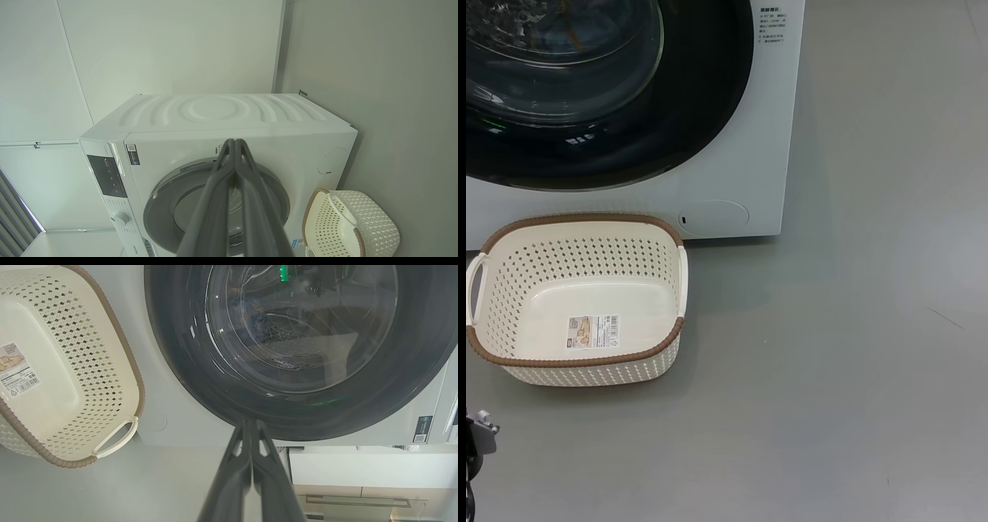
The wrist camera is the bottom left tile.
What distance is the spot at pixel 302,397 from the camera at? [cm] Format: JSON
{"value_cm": 44.2}
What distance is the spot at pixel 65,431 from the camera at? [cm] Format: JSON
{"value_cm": 47.3}
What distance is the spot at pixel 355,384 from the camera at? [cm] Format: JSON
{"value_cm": 39.3}
